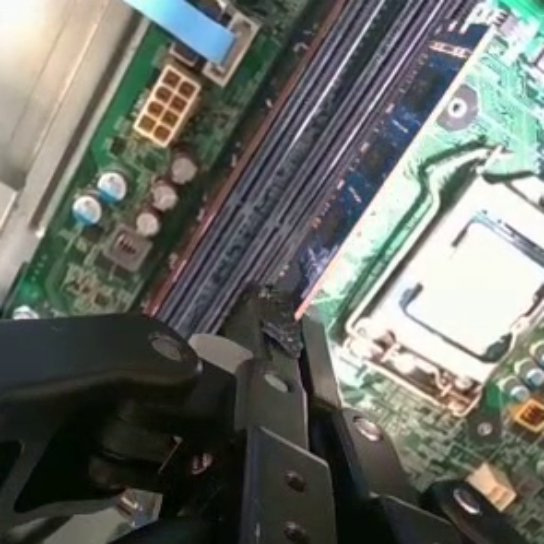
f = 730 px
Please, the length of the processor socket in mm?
68
